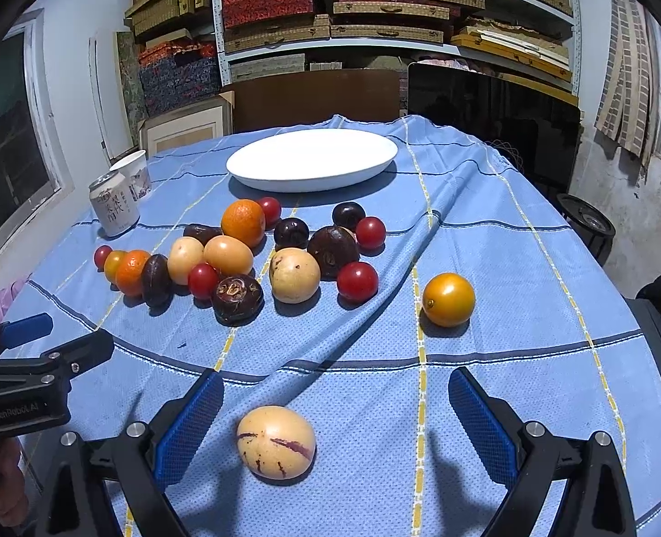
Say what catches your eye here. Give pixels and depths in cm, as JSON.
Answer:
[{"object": "glossy oval white plate", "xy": [312, 160], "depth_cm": 44.1}]

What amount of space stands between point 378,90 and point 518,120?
70.5 centimetres

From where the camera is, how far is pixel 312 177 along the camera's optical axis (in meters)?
0.30

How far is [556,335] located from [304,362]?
0.642 feet

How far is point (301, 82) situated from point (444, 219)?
1.24 m

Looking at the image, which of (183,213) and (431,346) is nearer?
(431,346)

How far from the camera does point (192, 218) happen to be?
1.080ft

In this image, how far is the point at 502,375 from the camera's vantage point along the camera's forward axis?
151mm

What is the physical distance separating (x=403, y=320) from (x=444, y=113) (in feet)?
4.12

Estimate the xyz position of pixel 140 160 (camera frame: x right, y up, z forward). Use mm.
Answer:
(-322, 192, 371)

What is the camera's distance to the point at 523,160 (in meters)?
1.11

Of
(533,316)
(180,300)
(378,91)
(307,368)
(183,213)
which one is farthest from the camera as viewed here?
(378,91)

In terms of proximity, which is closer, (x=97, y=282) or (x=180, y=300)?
(x=180, y=300)

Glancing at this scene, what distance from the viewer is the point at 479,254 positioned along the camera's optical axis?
0.24m

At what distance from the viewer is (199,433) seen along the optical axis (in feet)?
0.26

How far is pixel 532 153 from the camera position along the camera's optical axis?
3.541 ft

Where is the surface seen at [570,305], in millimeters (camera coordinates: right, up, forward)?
(218, -28, 183)

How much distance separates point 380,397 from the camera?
0.15 meters
